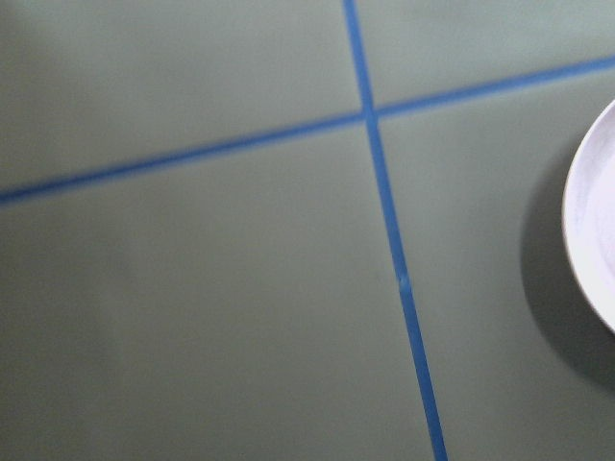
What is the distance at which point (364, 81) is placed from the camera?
36.1 centimetres

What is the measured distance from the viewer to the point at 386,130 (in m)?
0.36

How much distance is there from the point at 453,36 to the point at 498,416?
305 mm

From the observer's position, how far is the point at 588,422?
34.9 centimetres

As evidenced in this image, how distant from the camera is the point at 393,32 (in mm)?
360

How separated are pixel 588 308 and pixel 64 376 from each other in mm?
430

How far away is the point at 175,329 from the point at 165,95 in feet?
0.64

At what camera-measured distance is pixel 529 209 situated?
1.157 ft

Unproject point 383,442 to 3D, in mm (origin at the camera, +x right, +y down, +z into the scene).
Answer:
(61, 168, 359)

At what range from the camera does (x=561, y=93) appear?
35.1 cm

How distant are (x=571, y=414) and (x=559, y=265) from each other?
11.7 cm

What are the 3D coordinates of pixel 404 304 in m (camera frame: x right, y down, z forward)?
(0.077, 0.058, 0.359)

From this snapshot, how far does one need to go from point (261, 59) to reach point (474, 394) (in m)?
0.32

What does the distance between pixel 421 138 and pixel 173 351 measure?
10.52 inches

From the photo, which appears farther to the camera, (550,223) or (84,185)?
(84,185)

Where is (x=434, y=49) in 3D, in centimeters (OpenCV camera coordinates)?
(10.2, -14.7, 35.8)

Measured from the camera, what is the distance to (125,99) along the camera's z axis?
37.4 cm

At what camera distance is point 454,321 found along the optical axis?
1.168ft

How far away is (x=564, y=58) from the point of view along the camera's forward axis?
0.35m
